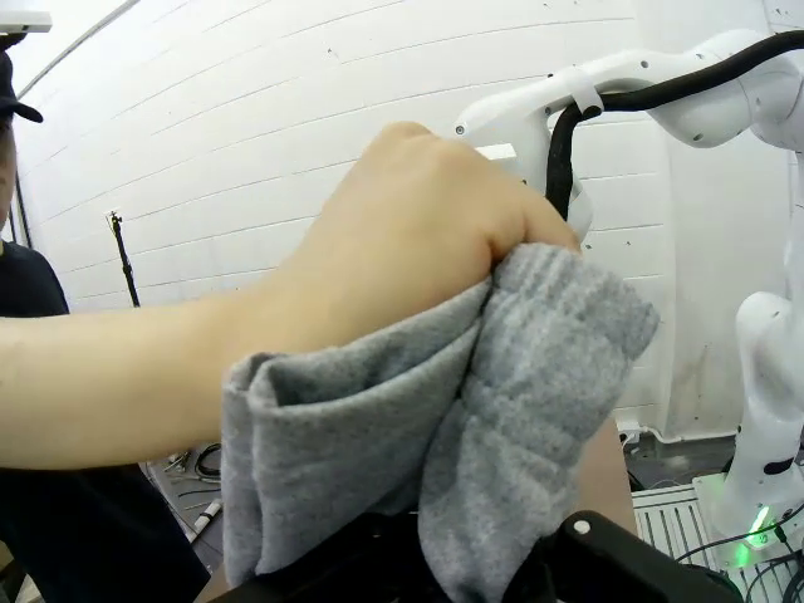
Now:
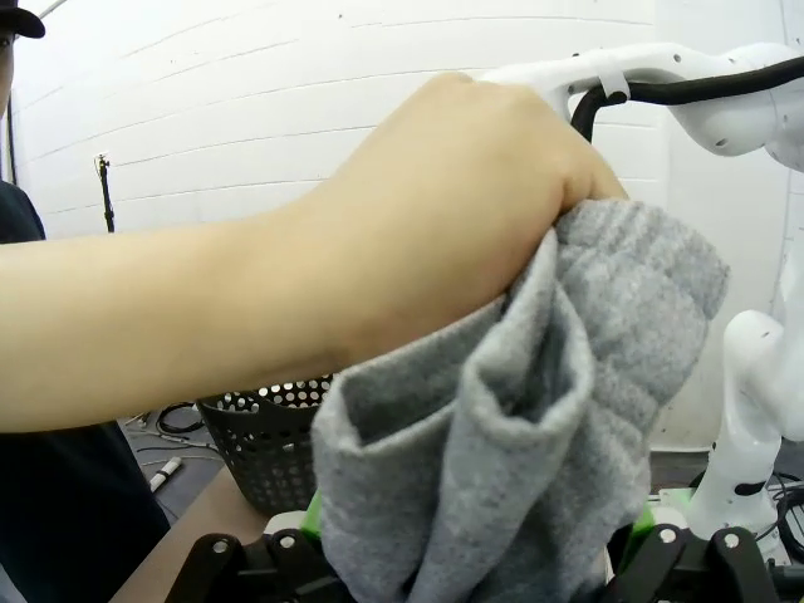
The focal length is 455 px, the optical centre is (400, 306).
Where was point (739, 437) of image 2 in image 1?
[761, 418]
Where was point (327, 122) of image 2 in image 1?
[329, 156]
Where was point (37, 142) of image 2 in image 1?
[47, 204]
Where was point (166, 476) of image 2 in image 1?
[210, 518]
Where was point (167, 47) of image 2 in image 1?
[164, 99]
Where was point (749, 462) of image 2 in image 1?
[774, 442]
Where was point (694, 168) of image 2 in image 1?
[693, 155]
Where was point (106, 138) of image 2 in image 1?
[115, 194]
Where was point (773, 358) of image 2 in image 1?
[784, 337]
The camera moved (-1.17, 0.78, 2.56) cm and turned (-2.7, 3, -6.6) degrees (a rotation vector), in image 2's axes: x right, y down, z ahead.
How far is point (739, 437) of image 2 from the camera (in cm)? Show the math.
In image 1: (761, 418)
Lens distortion: too large to triangulate
Depth ≈ 51.5 cm
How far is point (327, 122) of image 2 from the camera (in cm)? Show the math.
In image 1: (329, 156)
Lens distortion: too large to triangulate
Depth ≈ 175.3 cm
